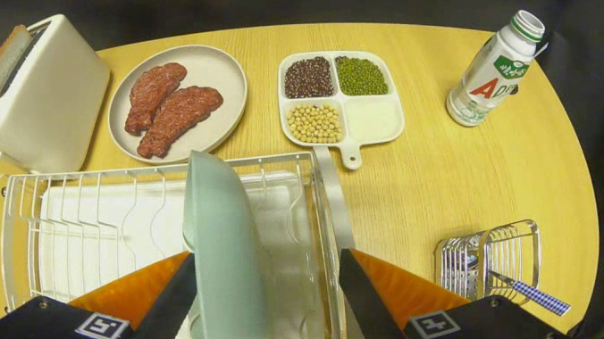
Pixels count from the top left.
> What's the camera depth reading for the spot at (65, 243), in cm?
Around 27.2 centimetres.
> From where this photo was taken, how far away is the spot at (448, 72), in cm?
Around 38.9 centimetres.
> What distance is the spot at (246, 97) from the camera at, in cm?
Around 33.3 centimetres.
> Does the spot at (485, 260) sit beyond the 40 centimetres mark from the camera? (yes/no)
No.
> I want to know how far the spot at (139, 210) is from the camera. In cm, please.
Around 29.3 centimetres.
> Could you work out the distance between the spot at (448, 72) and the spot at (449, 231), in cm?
Around 26.9 centimetres.
